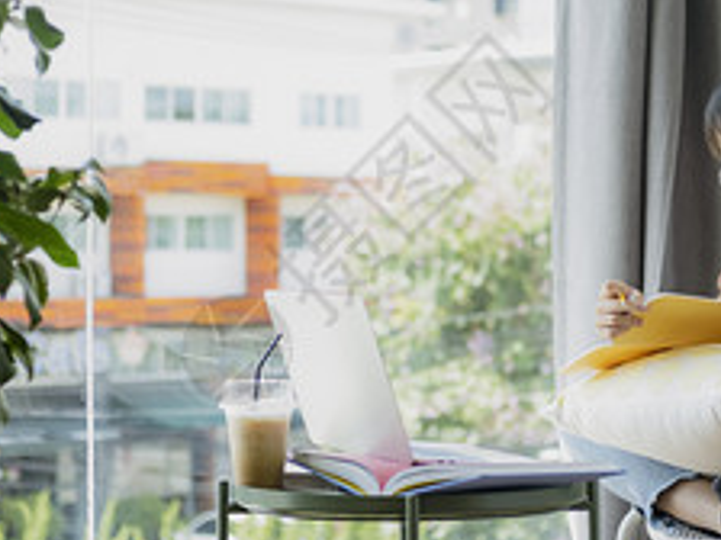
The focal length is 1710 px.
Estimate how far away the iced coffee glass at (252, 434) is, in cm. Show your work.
Edge pixels: (251, 379), (251, 488)
Physical size ≈ 15.2 cm
Size in the image = 488 - 379 = 109 px
Distance from the camera = focal length · physical size / size in the image = 1710 · 15.2 / 109 = 238.5 cm
